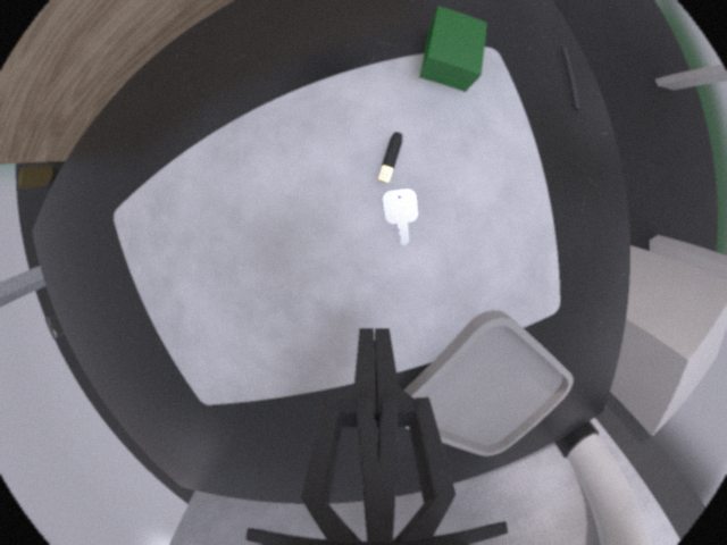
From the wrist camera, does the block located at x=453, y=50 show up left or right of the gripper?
right
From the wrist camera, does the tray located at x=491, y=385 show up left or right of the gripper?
right
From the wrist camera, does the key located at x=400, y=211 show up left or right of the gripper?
right
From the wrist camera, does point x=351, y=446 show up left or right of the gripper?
left
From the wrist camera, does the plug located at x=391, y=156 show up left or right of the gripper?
right
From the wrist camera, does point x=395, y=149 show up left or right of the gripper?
right
